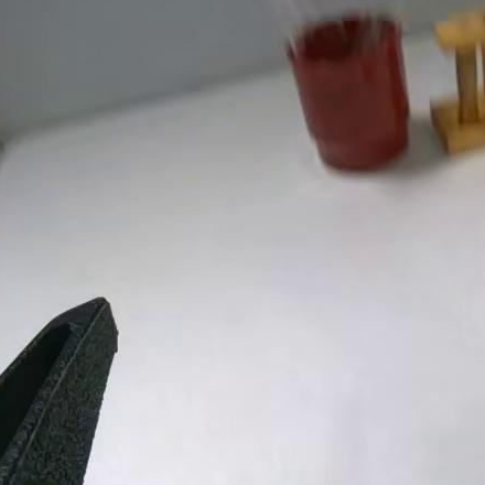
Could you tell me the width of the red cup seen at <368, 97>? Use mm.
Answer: About 72 millimetres.
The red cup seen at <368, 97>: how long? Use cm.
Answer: Approximately 11.0 centimetres.
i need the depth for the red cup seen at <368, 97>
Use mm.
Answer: Roughly 482 millimetres.
